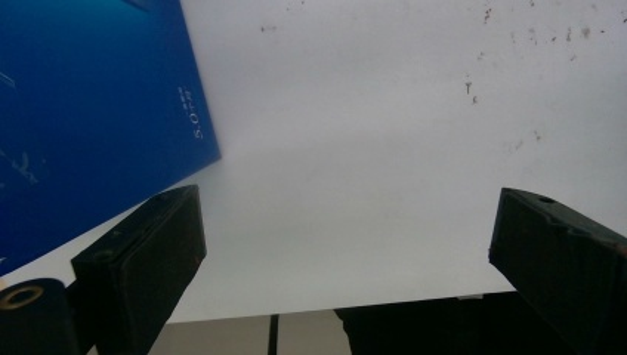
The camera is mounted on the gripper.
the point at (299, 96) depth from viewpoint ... 0.226 m
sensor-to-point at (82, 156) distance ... 0.113 m
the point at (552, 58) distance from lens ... 0.208 m
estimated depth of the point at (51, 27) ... 0.109 m
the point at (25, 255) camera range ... 0.089 m
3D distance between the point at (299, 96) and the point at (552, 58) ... 0.169 m
